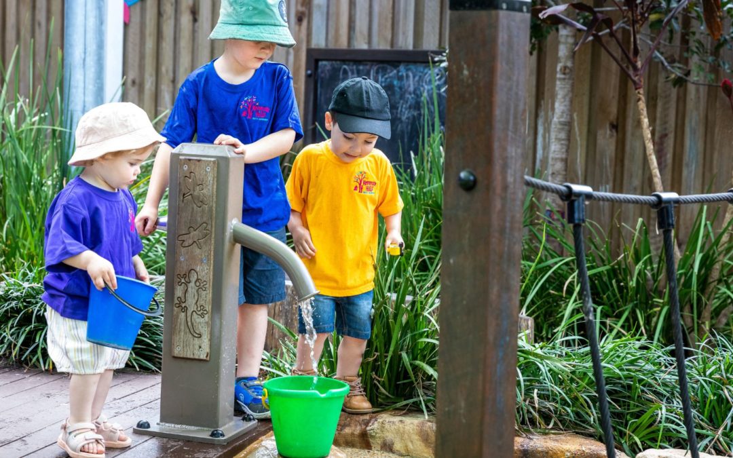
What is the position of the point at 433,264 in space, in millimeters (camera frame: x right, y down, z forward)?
(353, 187, 4453)

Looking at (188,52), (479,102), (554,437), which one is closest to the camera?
(479,102)

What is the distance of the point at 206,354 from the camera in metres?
2.80

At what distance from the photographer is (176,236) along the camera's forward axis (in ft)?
9.23

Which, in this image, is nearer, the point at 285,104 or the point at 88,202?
the point at 88,202

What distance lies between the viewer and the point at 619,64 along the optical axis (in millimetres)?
4219

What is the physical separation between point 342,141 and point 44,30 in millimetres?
5118

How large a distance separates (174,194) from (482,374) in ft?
4.76

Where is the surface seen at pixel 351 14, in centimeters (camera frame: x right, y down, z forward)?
(-11, -157, 618)

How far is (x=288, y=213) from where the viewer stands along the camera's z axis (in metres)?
3.18

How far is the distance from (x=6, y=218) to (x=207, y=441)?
7.41 ft

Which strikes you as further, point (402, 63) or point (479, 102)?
point (402, 63)

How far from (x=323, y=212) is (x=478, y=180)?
1525 millimetres

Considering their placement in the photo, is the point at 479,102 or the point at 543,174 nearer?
the point at 479,102

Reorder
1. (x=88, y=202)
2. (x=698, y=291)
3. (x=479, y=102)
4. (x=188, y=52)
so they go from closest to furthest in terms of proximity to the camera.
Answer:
(x=479, y=102)
(x=88, y=202)
(x=698, y=291)
(x=188, y=52)

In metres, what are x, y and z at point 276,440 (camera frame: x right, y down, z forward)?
(-0.29, 0.68, 2.71)

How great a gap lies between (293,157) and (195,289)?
3.21 m

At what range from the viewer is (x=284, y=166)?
5949mm

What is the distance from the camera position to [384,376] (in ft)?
10.8

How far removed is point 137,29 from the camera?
6863mm

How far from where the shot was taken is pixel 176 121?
3.09m

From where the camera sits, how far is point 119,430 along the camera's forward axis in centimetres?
273

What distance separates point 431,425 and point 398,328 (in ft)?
1.27
